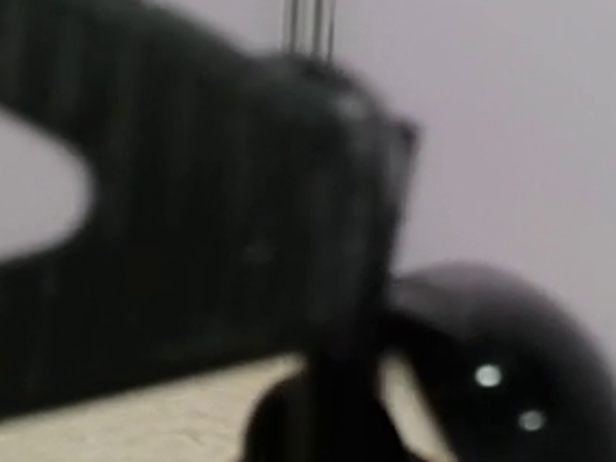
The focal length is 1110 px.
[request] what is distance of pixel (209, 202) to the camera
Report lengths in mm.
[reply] 60 millimeters.
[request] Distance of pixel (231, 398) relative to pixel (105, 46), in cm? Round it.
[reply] 67 centimeters.
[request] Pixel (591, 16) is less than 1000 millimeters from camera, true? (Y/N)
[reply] Y.
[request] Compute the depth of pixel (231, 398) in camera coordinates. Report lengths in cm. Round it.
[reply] 72 centimeters.
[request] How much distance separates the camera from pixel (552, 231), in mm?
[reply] 800 millimeters.
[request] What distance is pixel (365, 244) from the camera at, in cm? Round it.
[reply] 6 centimeters.
